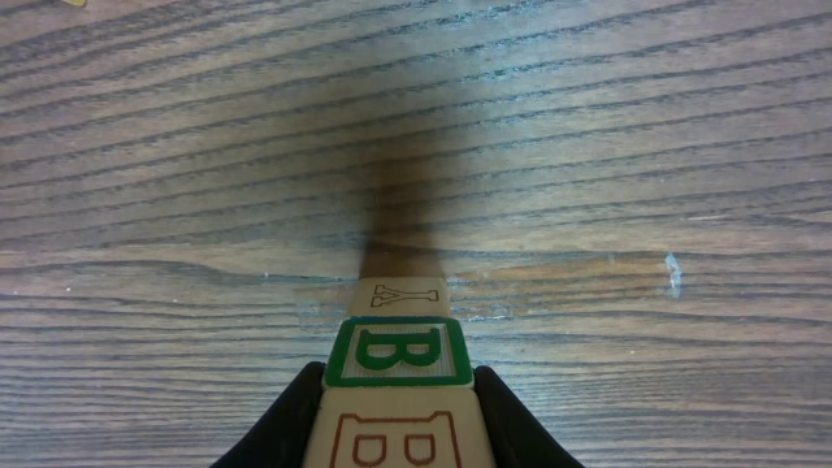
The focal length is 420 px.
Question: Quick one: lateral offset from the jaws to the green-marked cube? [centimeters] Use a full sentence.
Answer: Measured sideways from the fingers, the position of the green-marked cube is 0.4 centimeters to the left.

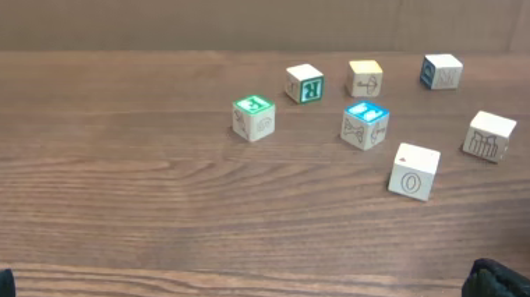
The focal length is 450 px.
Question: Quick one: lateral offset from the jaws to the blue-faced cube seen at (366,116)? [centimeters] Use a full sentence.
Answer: Measured sideways from the fingers, the position of the blue-faced cube seen at (366,116) is 12.9 centimeters to the right.

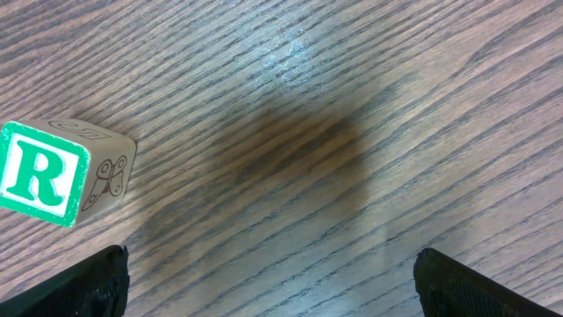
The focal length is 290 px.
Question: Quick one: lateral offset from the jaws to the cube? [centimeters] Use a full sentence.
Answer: Measured sideways from the fingers, the position of the cube is 6.9 centimeters to the left.

